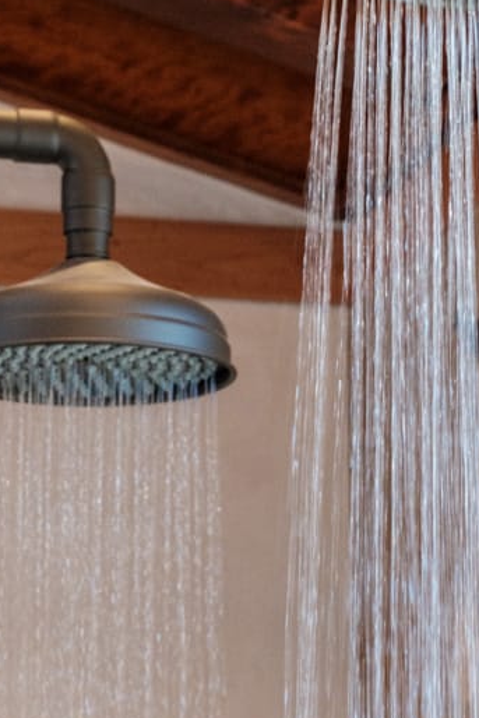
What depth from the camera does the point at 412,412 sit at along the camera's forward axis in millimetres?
3592

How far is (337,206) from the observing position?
3821 millimetres

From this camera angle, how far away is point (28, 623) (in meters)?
3.75

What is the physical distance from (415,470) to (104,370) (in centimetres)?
170

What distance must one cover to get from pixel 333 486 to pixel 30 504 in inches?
24.9

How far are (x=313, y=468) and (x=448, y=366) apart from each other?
58 centimetres

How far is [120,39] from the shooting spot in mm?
3595

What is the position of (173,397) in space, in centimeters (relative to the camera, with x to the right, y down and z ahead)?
(-7, 4, 206)

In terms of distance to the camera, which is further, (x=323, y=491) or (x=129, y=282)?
(x=323, y=491)

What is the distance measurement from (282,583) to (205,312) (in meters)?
2.12

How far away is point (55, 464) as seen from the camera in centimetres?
382

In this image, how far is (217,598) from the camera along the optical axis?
3.87m

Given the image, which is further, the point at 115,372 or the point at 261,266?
the point at 261,266

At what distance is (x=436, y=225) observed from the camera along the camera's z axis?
123 inches

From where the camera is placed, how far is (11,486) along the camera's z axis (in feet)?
12.5

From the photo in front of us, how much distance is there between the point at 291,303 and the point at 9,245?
0.64 m

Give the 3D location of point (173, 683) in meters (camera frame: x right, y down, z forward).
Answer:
(-0.13, 0.67, 3.77)

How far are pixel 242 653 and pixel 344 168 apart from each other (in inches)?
41.3

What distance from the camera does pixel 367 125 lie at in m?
2.81

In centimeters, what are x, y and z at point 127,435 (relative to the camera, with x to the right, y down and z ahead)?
(-24, 16, 387)

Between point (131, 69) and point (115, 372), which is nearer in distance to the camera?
point (115, 372)
